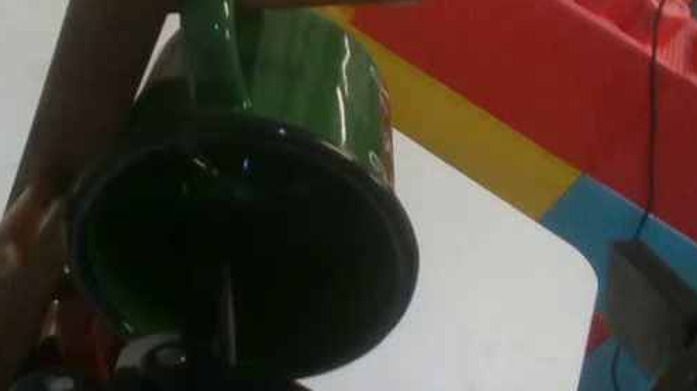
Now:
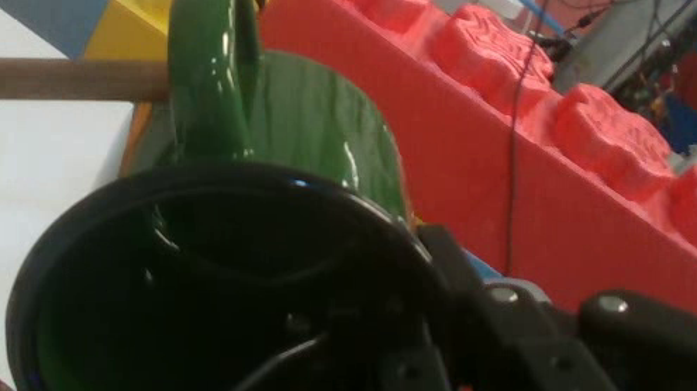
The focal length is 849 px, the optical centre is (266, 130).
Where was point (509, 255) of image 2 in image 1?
[652, 191]
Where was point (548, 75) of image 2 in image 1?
[688, 2]
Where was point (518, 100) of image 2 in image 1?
[659, 29]
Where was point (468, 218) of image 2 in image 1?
[606, 152]
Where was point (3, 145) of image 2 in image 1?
hidden
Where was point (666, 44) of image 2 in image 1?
out of view
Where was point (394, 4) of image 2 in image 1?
out of view
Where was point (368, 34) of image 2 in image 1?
out of view
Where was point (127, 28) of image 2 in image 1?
out of view
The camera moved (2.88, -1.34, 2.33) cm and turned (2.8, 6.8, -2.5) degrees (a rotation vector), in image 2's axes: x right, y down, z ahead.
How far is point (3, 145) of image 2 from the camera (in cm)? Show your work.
Match in image 1: hidden, so can't triangulate
Depth ≈ 55.9 cm
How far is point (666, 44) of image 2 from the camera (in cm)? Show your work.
Match in image 1: out of view, so can't triangulate
Depth ≈ 183.0 cm
